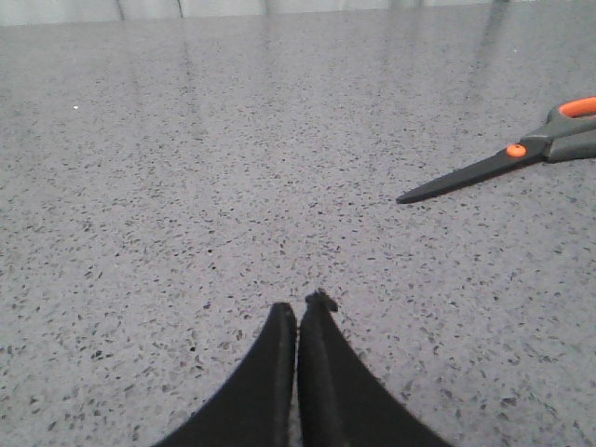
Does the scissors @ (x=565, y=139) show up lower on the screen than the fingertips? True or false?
false

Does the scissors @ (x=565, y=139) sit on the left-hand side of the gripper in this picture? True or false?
false

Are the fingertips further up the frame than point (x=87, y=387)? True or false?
true

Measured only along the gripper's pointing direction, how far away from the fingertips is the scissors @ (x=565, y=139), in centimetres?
~15.8 cm

